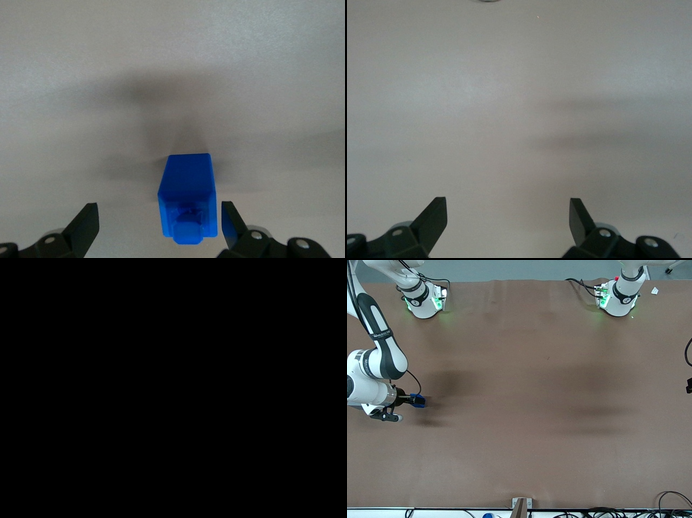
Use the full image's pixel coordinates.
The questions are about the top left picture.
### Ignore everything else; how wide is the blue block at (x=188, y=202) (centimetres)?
around 4.4 cm

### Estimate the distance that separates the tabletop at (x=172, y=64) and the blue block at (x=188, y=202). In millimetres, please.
around 128 mm

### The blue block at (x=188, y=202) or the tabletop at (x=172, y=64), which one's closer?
the blue block

